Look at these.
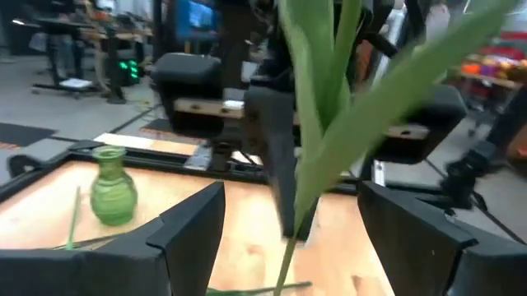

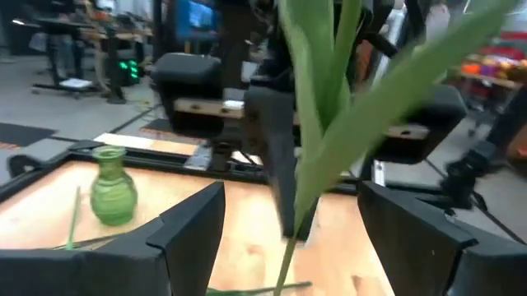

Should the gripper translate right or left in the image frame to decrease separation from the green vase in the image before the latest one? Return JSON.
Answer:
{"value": "left"}
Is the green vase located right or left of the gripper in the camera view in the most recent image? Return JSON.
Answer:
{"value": "left"}
